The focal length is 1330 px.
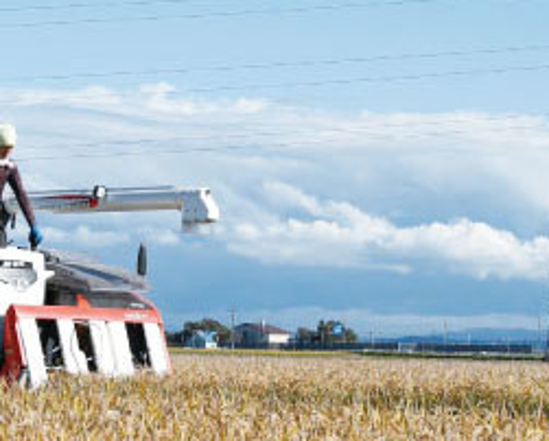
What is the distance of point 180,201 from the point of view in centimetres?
1788

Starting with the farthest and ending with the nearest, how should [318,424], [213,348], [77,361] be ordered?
[213,348]
[77,361]
[318,424]

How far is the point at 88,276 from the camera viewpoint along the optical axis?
1473cm

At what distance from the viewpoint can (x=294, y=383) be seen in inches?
622

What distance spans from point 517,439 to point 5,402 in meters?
4.02

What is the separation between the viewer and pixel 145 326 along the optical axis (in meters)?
15.0

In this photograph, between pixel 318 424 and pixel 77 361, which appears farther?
pixel 77 361

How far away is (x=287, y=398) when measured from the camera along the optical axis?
11.9 m

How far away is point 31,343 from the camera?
1294 cm

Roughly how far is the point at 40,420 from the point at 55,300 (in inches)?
305

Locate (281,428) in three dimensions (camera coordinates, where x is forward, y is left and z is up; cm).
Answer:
(634, -3, -100)

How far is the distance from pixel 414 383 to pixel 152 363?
3.62 meters

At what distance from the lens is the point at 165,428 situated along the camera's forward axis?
6921 mm

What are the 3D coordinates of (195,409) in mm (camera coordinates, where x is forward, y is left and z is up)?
(8586, 509, -1223)

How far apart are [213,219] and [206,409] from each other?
9.57m

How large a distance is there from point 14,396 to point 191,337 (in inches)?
2784

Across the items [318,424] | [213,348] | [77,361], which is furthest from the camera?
[213,348]

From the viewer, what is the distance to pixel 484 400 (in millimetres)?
13735

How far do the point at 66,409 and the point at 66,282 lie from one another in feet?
20.8

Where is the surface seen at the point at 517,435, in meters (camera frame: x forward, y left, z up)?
(6.11, -1.11, -0.98)

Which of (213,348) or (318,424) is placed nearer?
(318,424)

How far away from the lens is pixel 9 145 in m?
13.4

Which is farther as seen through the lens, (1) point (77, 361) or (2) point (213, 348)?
(2) point (213, 348)
